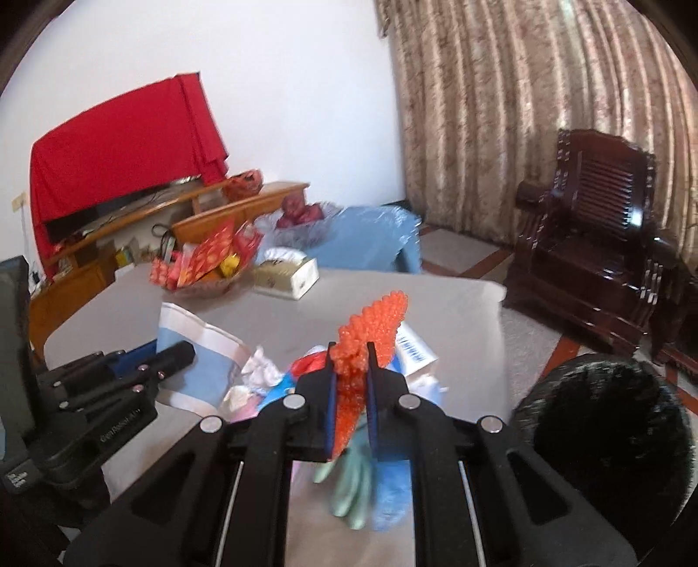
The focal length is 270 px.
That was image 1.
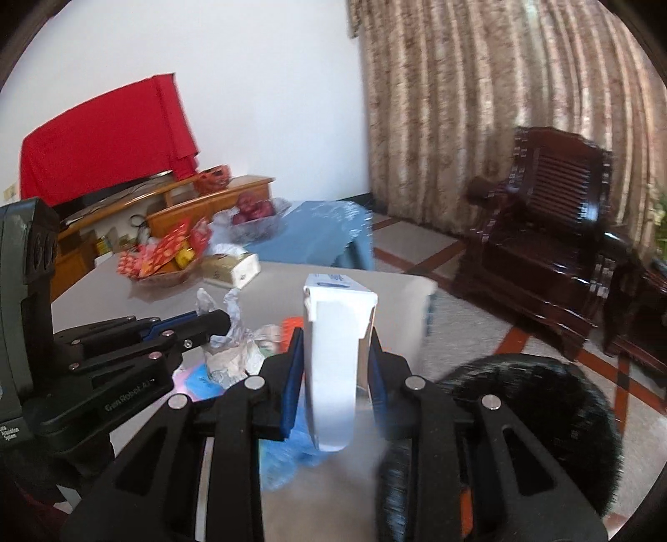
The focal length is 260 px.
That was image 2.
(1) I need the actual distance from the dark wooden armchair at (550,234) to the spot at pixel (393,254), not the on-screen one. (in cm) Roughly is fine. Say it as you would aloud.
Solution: one hundred nine centimetres
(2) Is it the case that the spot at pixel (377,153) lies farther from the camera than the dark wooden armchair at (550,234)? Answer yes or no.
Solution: yes
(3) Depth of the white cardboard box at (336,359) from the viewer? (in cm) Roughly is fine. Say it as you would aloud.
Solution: nine centimetres
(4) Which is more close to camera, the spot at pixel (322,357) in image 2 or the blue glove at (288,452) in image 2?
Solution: the spot at pixel (322,357) in image 2
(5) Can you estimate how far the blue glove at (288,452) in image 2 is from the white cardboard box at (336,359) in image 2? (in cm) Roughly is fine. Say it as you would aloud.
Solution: eighteen centimetres
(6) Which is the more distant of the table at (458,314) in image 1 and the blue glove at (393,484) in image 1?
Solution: the table
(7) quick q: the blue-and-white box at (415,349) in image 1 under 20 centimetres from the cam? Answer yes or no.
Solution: no
